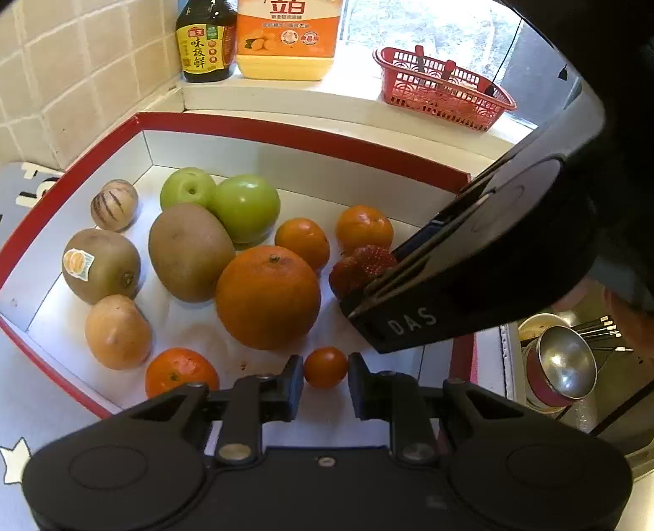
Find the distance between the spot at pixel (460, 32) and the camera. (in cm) 37.5cm, roughly.
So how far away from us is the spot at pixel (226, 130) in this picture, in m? Somewhere near 0.233m.
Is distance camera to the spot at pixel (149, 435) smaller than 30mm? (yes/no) No.
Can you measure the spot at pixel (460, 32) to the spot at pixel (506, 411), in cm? That's roughly 55.3cm.
